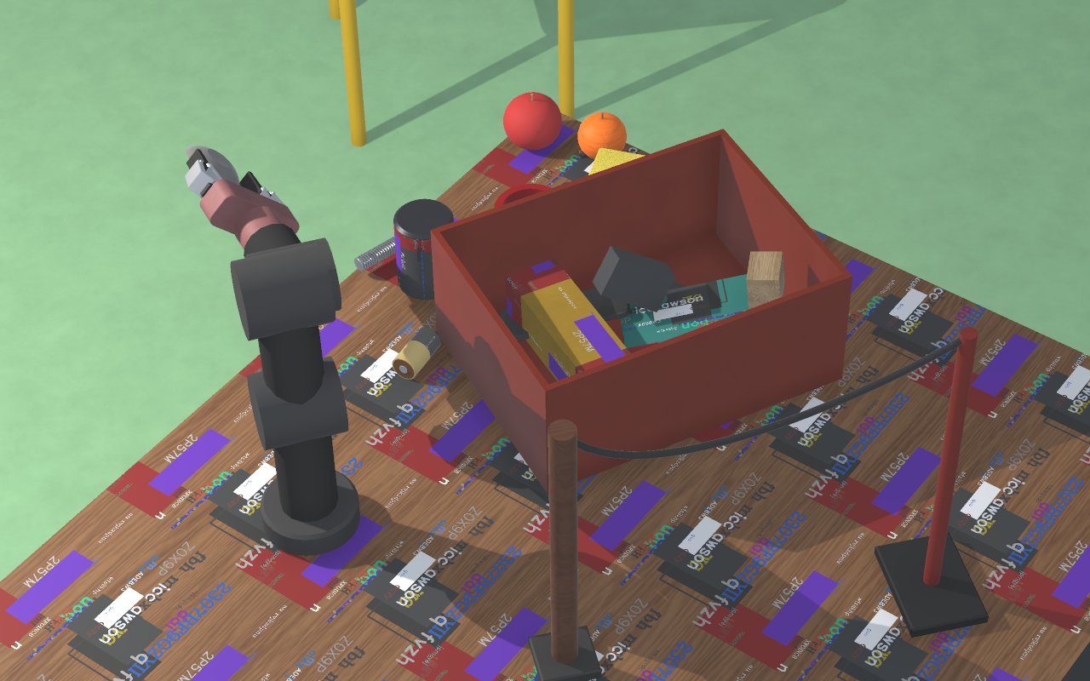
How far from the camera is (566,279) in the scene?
2981 millimetres

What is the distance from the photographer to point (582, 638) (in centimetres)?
270.7

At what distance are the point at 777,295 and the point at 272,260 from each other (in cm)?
65.3

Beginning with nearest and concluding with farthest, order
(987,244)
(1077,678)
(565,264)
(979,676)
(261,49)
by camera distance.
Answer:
(1077,678), (979,676), (565,264), (987,244), (261,49)

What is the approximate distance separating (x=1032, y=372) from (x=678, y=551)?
1.704 ft

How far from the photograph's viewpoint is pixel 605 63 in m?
4.636

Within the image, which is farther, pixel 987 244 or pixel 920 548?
pixel 987 244

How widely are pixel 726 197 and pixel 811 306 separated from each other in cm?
28.2

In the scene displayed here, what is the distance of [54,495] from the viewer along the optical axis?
12.754ft

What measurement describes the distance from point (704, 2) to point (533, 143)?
1575 mm

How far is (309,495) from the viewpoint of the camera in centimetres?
277.3

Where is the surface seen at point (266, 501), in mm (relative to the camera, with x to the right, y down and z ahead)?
(-317, 183, 2827)

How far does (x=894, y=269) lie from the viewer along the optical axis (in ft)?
10.296

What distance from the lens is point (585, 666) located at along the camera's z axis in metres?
2.680

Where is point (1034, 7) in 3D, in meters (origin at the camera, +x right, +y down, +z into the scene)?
(0.933, -0.636, 4.743)

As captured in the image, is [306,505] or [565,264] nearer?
[306,505]

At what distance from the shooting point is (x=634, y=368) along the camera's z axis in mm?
2805
